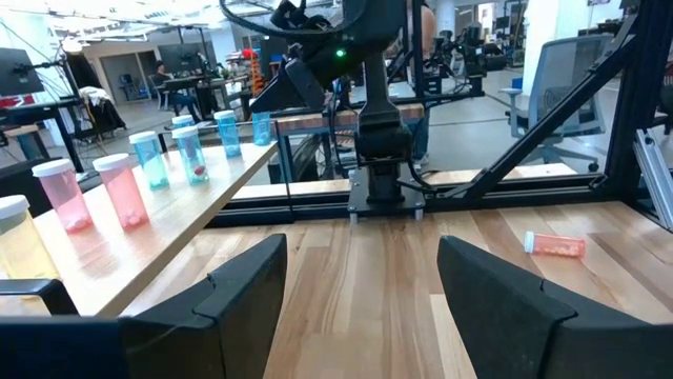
Q1. Estimate the pink-red medicine bottle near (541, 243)'s position minus the fingertip point, component-wise along the camera axes x right, y down, z forward, in cm.
A1. (24.7, 4.6, 32.1)

